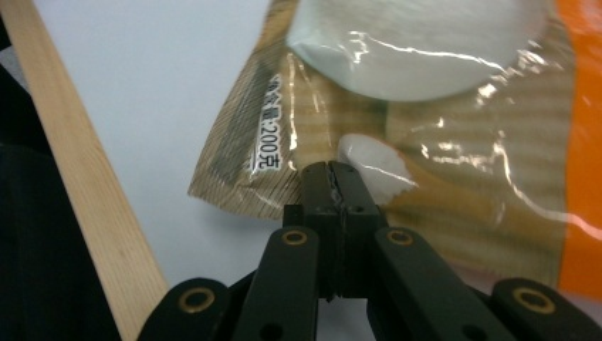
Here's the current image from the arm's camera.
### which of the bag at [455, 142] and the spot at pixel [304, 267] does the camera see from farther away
the bag at [455, 142]

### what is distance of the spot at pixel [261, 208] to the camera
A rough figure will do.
97 millimetres

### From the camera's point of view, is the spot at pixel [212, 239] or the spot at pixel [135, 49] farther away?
the spot at pixel [135, 49]

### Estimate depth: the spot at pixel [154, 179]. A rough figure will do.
135 millimetres

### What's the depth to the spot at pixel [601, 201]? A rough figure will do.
78 millimetres

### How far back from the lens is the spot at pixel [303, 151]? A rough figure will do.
100 millimetres

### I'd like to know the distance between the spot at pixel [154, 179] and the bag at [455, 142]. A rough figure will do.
119 millimetres

